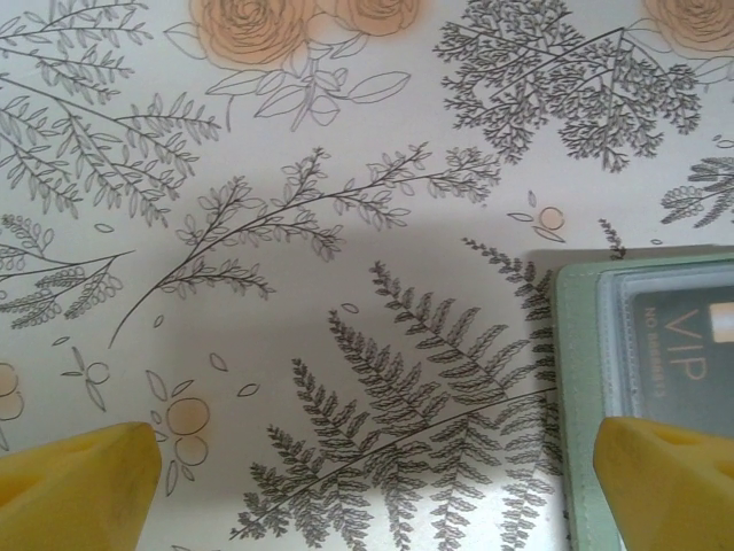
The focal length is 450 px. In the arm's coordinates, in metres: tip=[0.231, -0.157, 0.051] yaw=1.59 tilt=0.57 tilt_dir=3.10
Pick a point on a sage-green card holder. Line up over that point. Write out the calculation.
Sage-green card holder: at (646, 326)
Going straight down, the gripper lands at: (373, 406)
Gap right in the picture ≈ 0.077 m
Gap up in the picture ≈ 0.023 m
Picture right, in the arm's axes = (cos(yaw), sin(yaw)) = (cos(1.59), sin(1.59)) = (-0.019, 1.000)
Picture up, in the arm's axes = (-sin(yaw), cos(yaw)) = (-1.000, -0.019)
Move = gap right × picture right + gap up × picture up = 0.077 × (-0.019, 1.000) + 0.023 × (-1.000, -0.019) = (-0.024, 0.077) m
New position = tip + move = (0.231, -0.157) + (-0.024, 0.077) = (0.207, -0.080) m
Length of the move = √((-0.024)² + 0.077²) = 0.081 m
Already lined up (within 0.02 m)? 0.081 ≥ 0.02, so no
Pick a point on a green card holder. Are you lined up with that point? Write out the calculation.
Green card holder: at (582, 349)
Going straight down, the gripper lands at: (373, 406)
Gap right in the picture ≈ 0.060 m
Gap up in the picture ≈ 0.016 m
Picture right, in the arm's axes = (cos(yaw), sin(yaw)) = (cos(1.59), sin(1.59)) = (-0.019, 1.000)
Picture up, in the arm's axes = (-sin(yaw), cos(yaw)) = (-1.000, -0.019)
Move = gap right × picture right + gap up × picture up = 0.060 × (-0.019, 1.000) + 0.016 × (-1.000, -0.019) = (-0.017, 0.060) m
New position = tip + move = (0.231, -0.157) + (-0.017, 0.060) = (0.214, -0.097) m
Length of the move = √((-0.017)² + 0.060²) = 0.062 m
Lined up (within 0.02 m)? 0.062 ≥ 0.02, so no
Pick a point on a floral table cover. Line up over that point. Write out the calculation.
Floral table cover: at (291, 218)
Going straight down, the gripper lands at: (373, 406)
Gap right in the picture ≈ -0.024 m
Gap up in the picture ≈ 0.057 m
Picture right, in the arm's axes = (cos(yaw), sin(yaw)) = (cos(1.59), sin(1.59)) = (-0.019, 1.000)
Picture up, in the arm's axes = (-sin(yaw), cos(yaw)) = (-1.000, -0.019)
Move = gap right × picture right + gap up × picture up = -0.024 × (-0.019, 1.000) + 0.057 × (-1.000, -0.019) = (-0.057, -0.025) m
New position = tip + move = (0.231, -0.157) + (-0.057, -0.025) = (0.174, -0.182) m
Length of the move = √((-0.057)² + (-0.025)²) = 0.062 m
Already lined up (within 0.02 m)? 0.062 ≥ 0.02, so no
